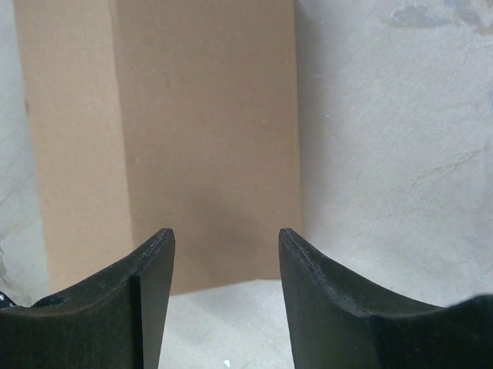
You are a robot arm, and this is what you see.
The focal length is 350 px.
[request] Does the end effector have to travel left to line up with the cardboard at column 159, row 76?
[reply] Yes.
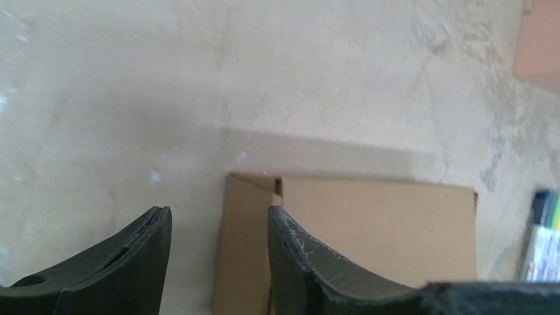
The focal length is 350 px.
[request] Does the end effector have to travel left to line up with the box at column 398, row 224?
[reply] No.
